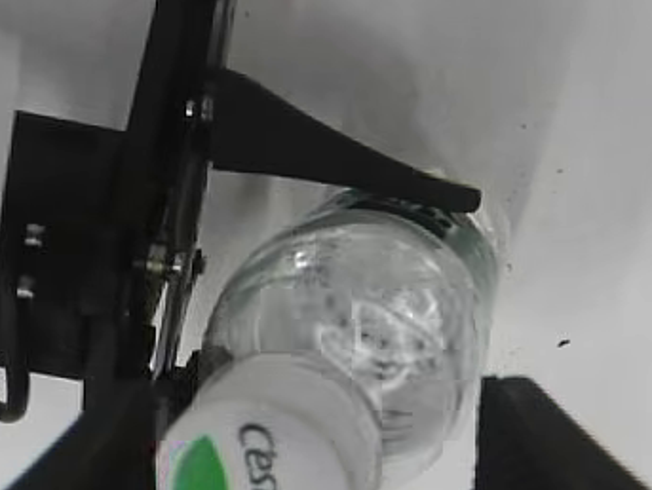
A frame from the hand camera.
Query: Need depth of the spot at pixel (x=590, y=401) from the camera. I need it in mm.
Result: 293 mm
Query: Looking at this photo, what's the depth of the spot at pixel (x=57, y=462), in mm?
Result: 95 mm
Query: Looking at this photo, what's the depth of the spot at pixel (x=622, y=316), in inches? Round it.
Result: 11 in
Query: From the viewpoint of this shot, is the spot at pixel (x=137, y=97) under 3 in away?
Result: no
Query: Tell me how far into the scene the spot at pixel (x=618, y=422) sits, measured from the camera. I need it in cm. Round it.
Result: 29 cm
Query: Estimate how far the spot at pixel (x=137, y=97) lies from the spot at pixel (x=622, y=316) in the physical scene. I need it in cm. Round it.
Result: 16 cm
